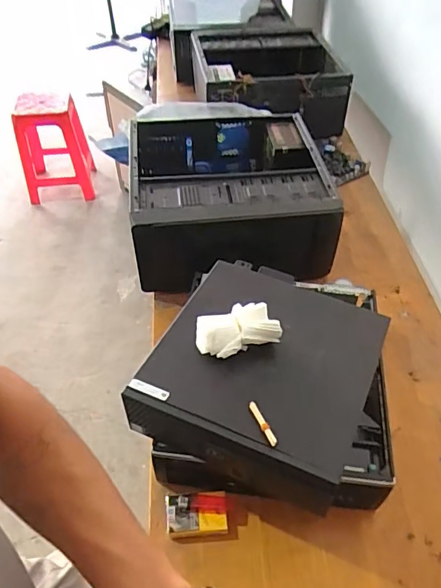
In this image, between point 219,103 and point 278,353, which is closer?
point 278,353

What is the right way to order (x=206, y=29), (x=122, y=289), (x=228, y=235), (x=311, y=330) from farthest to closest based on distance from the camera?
(x=122, y=289) > (x=206, y=29) > (x=228, y=235) > (x=311, y=330)

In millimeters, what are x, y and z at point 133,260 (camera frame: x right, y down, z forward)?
(-403, -149, 2236)

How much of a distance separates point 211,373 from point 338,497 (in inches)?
9.80

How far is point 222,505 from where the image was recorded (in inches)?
26.43

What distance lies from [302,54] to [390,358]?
132.7 cm

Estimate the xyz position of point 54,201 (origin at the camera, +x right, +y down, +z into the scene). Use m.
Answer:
(-0.887, -0.491, 2.632)

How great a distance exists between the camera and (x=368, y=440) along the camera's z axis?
67.0cm

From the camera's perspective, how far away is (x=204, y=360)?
0.636 meters

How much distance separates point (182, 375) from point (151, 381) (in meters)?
0.041

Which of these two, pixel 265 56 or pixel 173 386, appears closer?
pixel 173 386

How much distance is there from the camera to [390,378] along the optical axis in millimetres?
850

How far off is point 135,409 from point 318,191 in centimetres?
59.8

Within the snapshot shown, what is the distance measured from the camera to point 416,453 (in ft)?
2.491

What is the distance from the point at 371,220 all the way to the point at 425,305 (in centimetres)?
34.4

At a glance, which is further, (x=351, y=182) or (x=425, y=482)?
(x=351, y=182)

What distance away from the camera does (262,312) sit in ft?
2.199

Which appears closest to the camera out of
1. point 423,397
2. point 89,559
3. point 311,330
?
point 89,559

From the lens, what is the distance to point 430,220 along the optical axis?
1.449 metres

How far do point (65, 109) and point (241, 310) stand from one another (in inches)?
87.42

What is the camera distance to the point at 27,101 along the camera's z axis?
7.870 feet

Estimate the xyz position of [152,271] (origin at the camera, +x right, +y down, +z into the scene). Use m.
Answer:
(-0.151, -0.049, 1.074)

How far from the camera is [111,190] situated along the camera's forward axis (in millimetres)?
2724
